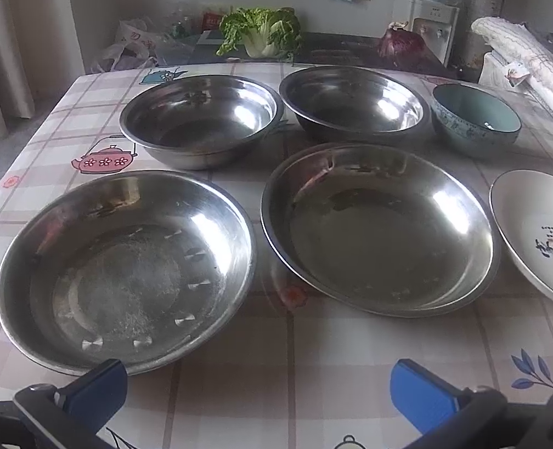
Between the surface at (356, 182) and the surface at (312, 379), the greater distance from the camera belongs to the surface at (356, 182).
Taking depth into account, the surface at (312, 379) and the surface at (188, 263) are 0.130 metres apart.
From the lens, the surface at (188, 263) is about 0.309 metres away.
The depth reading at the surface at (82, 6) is 1.442 metres.
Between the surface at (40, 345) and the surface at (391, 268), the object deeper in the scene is the surface at (391, 268).
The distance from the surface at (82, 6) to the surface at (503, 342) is 1.863 metres.
